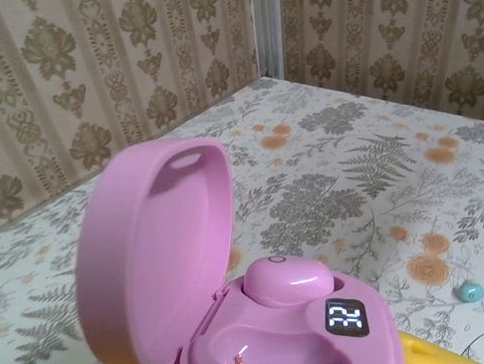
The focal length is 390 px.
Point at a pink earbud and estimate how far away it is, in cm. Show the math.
Position in the image: (278, 281)
Edge pixels: (244, 281), (334, 281)
Size in the image = 334 - 244 = 90 px
Actual size ≈ 2.1 cm
Distance from the camera = focal length · actual size / size in the image = 390 · 2.1 / 90 = 9.1 cm
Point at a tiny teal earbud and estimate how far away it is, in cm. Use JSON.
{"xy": [471, 292], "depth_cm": 34.2}
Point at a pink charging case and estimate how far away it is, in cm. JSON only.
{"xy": [287, 354], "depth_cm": 7.1}
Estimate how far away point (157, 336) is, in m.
0.07
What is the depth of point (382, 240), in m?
0.41
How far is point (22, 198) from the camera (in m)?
0.51
